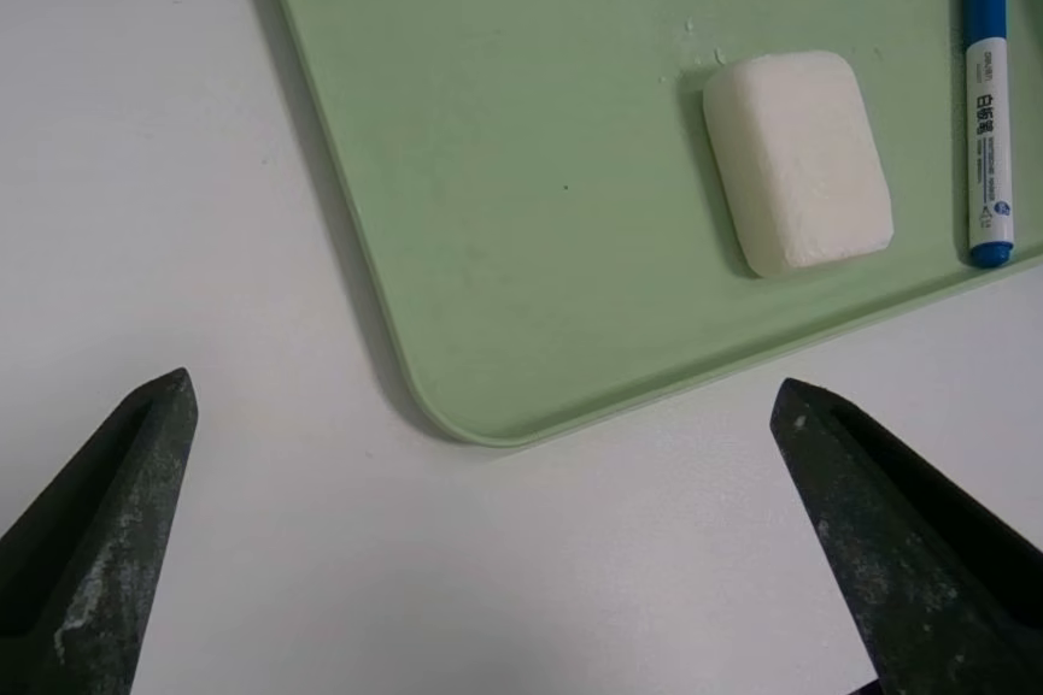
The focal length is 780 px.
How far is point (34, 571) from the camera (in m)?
0.082
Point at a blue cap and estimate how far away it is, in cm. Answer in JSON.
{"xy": [988, 27], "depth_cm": 35.8}
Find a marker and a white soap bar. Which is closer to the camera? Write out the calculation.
Marker: pixel (988, 123), depth ~ 35.1 cm
White soap bar: pixel (790, 133), depth ~ 29.6 cm
Comparison: 29.6 < 35.1
Closer to the camera: white soap bar
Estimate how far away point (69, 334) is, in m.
0.238
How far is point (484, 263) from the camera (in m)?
0.281
